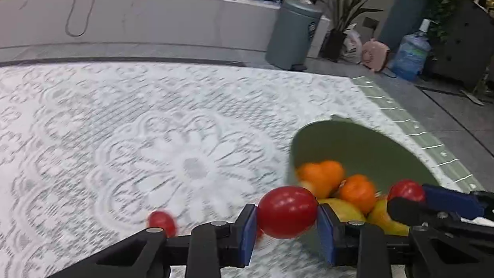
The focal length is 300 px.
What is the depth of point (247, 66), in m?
1.64
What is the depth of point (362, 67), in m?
2.27
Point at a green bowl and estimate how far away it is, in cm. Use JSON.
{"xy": [362, 149], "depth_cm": 38.5}
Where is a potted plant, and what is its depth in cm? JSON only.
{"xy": [344, 8], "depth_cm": 197.7}
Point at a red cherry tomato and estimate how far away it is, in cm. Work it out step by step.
Location: (287, 209)
Endpoints: (287, 186), (287, 238)
Span in pixels = 238 - 186 = 52 px
Real span ~ 2.7 cm
Distance from the camera = focal length * real span / span in pixels = 300 * 2.7 / 52 = 15.6 cm
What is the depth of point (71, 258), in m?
0.20
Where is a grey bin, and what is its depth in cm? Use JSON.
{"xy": [298, 18], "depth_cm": 156.7}
